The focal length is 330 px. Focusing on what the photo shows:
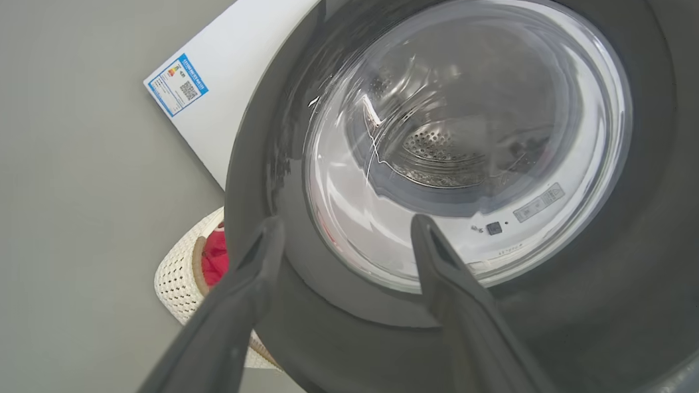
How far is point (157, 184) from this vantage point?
52.4cm

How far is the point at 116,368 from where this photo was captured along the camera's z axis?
0.41 m

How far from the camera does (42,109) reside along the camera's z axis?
1.326 ft

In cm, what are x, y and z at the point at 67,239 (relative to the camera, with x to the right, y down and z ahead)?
(-36.3, 5.6, 39.6)

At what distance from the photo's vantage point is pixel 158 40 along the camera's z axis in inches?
23.05

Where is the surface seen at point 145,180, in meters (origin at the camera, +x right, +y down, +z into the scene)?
(-0.330, -0.025, 0.508)

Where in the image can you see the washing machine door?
(685,173)

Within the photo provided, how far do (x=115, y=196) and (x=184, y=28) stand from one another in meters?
0.39

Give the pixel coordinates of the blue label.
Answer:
(176,85)

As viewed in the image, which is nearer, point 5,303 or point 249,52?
point 5,303

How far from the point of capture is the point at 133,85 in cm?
52.5

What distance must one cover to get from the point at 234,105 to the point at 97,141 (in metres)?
0.21

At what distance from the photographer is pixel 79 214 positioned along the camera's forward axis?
415mm

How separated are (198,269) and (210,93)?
288 millimetres

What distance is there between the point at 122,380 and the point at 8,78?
41.9 centimetres

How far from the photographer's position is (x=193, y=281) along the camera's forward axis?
0.49 metres

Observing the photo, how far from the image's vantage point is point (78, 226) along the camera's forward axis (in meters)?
0.41
